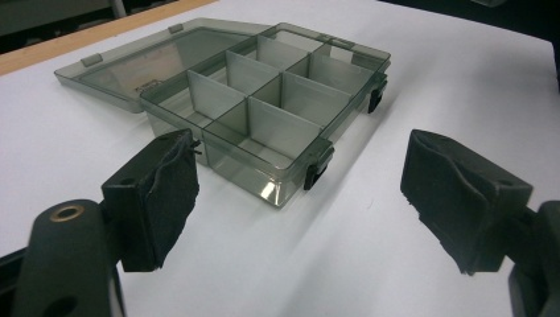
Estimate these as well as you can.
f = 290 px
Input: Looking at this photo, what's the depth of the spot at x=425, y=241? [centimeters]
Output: 18.5 cm.
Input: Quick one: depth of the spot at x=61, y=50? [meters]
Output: 0.370 m.
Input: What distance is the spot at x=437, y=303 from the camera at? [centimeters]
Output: 15.8 cm.
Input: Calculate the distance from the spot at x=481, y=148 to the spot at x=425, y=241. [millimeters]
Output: 127 mm.
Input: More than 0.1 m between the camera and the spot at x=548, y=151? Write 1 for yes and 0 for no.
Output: 1
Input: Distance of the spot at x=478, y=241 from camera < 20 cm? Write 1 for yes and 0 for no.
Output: 1
